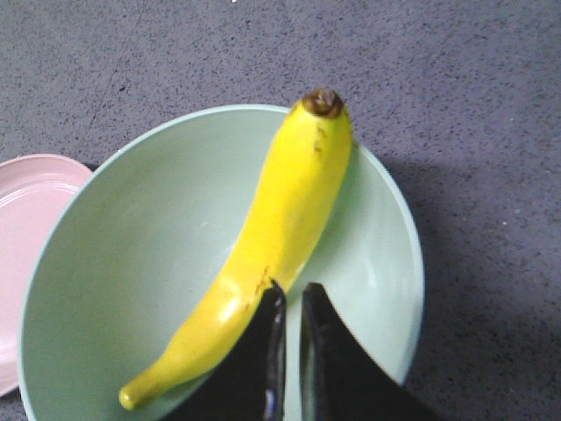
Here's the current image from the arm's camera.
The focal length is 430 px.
<question>Can you tell how far point <248, 155> is from the camera?</question>
<answer>261 millimetres</answer>
<question>Would you say point <405, 303> or point <195, 314> is farther from the camera?</question>
<answer>Point <195, 314></answer>
<question>Does the camera see point <336, 14> at a greater distance than point <144, 323>? Yes or no?</question>
<answer>Yes</answer>
<question>If you stretched a string from point <67, 92> straight to point <144, 323>, how long would it be?</question>
<answer>293 millimetres</answer>
<question>Estimate how far from the lens point <43, 75> is.</question>
<answer>472 millimetres</answer>
<question>Tell me how far into the scene point <67, 92> sits, measured from the camera.</question>
<answer>448 millimetres</answer>
